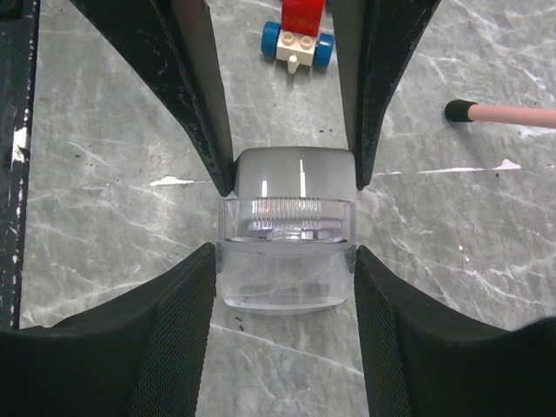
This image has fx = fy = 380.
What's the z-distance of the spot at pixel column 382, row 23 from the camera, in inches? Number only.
3
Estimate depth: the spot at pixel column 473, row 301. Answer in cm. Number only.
31
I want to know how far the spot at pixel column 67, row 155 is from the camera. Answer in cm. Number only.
32
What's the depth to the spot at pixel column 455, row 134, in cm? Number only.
33
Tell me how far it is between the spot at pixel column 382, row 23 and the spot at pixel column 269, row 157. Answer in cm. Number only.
5
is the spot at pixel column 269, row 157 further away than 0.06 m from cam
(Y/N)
Y.
